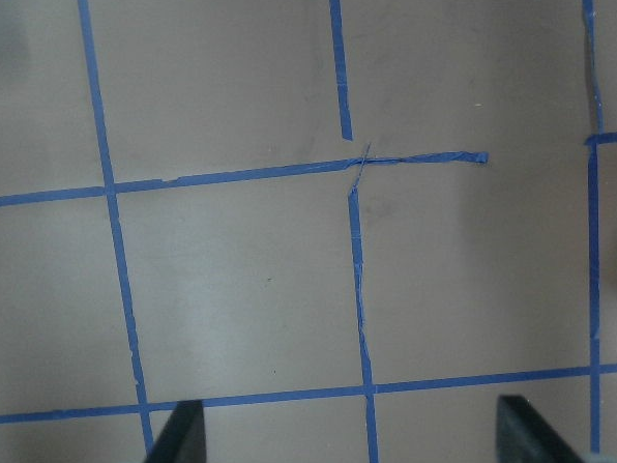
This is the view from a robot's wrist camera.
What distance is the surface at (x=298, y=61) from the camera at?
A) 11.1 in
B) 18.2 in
B

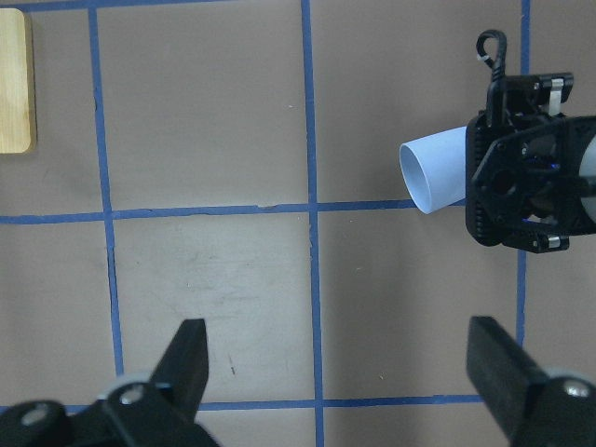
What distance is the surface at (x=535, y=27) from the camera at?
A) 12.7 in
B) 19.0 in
B

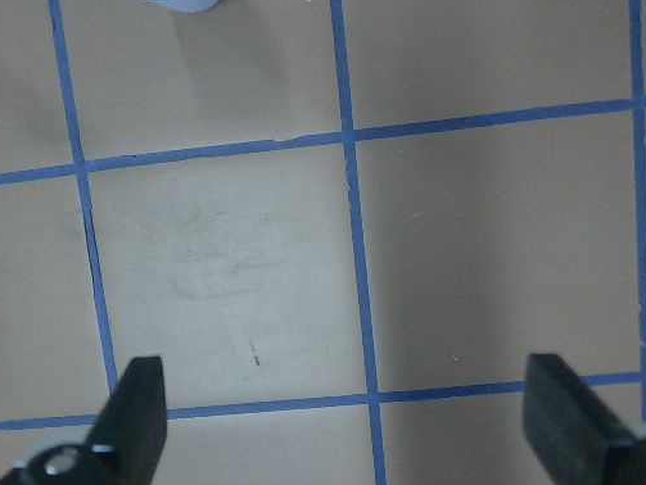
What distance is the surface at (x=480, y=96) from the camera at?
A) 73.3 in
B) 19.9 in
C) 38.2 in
B

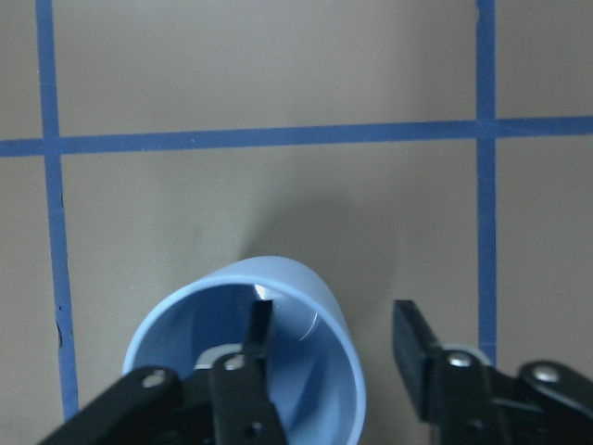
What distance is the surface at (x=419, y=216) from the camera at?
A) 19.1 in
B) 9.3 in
B

